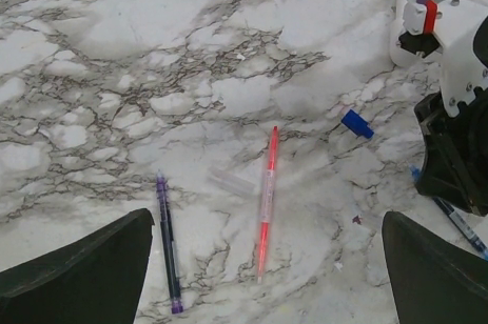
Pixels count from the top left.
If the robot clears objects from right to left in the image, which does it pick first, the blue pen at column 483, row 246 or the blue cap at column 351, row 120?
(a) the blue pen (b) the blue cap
a

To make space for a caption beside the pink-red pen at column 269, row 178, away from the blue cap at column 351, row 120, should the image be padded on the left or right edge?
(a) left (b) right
a

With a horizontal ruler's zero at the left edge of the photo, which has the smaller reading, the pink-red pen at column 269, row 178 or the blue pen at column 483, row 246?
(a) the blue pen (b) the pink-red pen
b

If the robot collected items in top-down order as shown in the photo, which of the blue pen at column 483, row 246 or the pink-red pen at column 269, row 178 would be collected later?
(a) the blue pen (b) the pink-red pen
a

